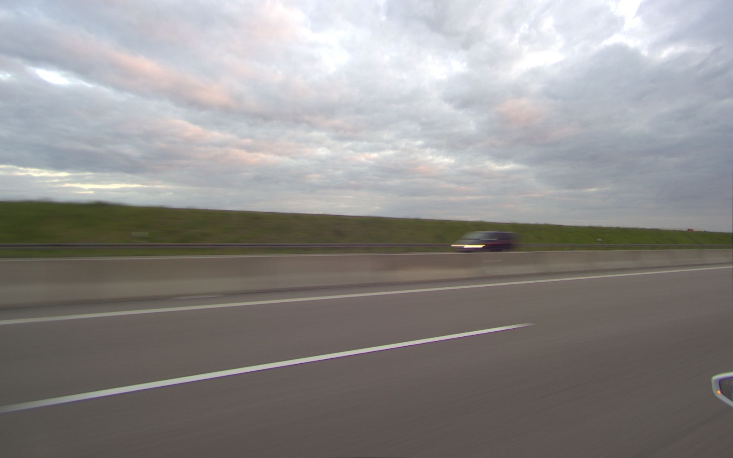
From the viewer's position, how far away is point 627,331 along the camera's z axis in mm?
5850

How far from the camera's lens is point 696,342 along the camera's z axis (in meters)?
5.32

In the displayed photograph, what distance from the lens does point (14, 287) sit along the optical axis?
22.3 feet

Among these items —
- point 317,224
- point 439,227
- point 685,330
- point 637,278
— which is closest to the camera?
point 685,330

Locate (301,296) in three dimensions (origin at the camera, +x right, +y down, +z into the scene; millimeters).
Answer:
(-1520, 1402, 8456)

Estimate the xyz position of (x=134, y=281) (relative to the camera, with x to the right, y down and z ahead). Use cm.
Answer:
(-481, 99, 771)

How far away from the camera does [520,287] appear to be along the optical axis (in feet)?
34.6

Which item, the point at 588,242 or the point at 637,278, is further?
the point at 588,242

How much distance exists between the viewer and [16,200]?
26491mm

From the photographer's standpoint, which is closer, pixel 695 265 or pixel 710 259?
pixel 695 265

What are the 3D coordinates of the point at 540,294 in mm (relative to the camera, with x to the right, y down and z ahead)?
(4205, 1487, 9270)

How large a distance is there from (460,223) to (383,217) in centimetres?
1080

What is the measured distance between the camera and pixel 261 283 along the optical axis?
351 inches

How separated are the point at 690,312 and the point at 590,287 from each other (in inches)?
126

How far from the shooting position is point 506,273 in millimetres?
13041

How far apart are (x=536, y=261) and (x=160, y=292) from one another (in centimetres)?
1234

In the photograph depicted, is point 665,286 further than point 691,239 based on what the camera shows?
No

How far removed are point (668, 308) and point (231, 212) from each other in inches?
1240

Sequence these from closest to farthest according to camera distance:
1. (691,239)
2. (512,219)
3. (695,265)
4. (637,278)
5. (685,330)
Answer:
1. (685,330)
2. (637,278)
3. (695,265)
4. (512,219)
5. (691,239)

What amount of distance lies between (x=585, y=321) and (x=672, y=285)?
24.1 feet

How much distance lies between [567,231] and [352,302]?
55.2 meters

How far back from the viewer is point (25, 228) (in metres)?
24.4

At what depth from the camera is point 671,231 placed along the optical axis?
71.9m
